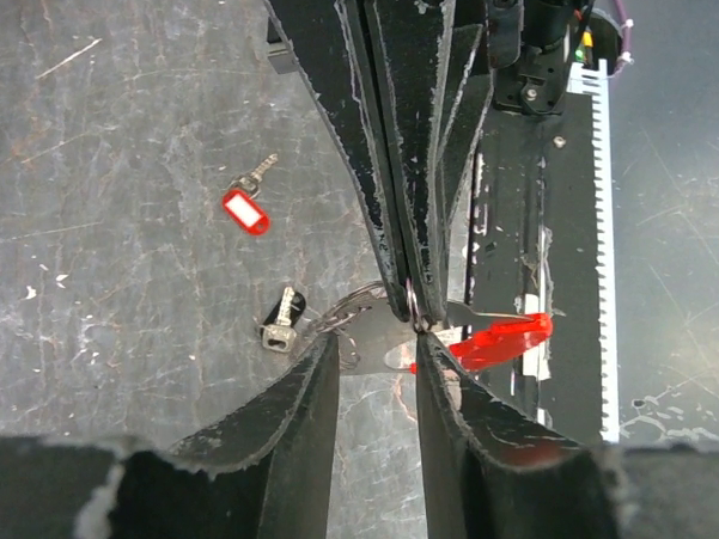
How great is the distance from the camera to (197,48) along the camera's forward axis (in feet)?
1.66

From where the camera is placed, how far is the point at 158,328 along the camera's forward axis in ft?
1.36

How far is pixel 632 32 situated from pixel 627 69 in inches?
2.03

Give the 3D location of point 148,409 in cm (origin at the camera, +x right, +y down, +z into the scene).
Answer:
(-15.9, 10.6, 39.4)

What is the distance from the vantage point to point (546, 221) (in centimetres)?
45.8

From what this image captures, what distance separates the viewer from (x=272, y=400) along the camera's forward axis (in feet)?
0.31

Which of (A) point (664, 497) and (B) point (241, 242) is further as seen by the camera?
(B) point (241, 242)

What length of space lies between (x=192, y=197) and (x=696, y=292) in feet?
1.48

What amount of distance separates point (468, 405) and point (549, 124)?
46.5 cm

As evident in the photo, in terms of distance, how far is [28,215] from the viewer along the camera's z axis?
44.2 centimetres

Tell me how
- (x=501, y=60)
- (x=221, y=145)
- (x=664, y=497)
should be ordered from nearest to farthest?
1. (x=664, y=497)
2. (x=501, y=60)
3. (x=221, y=145)

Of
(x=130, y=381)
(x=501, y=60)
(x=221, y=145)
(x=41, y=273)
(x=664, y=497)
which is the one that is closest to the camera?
(x=664, y=497)

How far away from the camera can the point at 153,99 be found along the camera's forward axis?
1.591 feet

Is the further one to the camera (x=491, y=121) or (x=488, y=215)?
(x=491, y=121)

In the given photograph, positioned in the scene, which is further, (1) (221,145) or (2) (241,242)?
(1) (221,145)

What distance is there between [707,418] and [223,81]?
0.52m

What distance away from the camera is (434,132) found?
4.45 inches

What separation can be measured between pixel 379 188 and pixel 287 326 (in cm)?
30.9

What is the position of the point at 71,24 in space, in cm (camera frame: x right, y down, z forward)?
(-27.7, -23.6, 50.9)

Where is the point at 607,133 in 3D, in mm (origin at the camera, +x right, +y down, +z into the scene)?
(242, -133, 494)

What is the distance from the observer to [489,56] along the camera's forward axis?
0.502 feet

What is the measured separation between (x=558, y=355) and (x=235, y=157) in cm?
32.8

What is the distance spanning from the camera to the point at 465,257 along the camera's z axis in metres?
0.45
